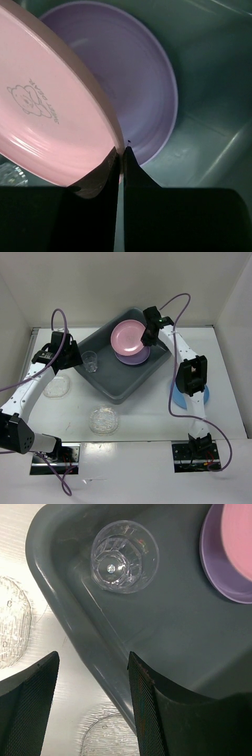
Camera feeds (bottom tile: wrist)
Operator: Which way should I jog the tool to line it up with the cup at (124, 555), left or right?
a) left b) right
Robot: b) right
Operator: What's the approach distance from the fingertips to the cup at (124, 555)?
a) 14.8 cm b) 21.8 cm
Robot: b) 21.8 cm
